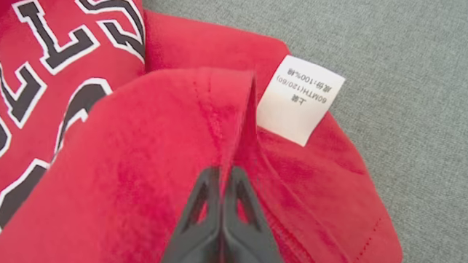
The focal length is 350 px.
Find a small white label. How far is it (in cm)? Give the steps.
Position in the image: (299, 98)
Opposite edges: (278, 134), (316, 65)
Size in the image = √((316 − 278)² + (134 − 65)²) = 79 px
Physical size ≈ 3.1 cm
Depth = focal length × physical size / size in the image = 350 × 3.1 / 79 = 13.7 cm
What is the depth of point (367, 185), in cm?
14.8
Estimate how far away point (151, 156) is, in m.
0.123
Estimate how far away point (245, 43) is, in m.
0.175
